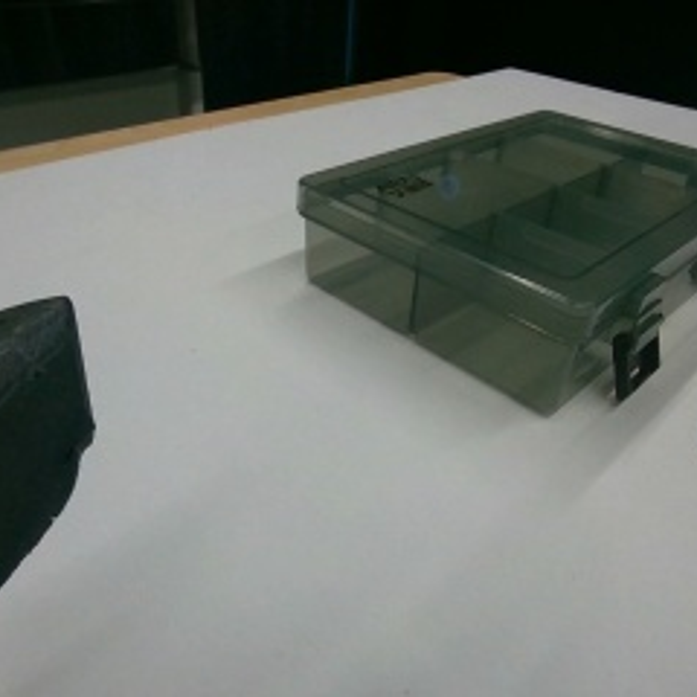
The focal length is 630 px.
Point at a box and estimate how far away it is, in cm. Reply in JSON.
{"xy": [524, 236], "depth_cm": 24.3}
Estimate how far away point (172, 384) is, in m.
0.217
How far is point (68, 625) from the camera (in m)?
0.143
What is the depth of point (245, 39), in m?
2.145
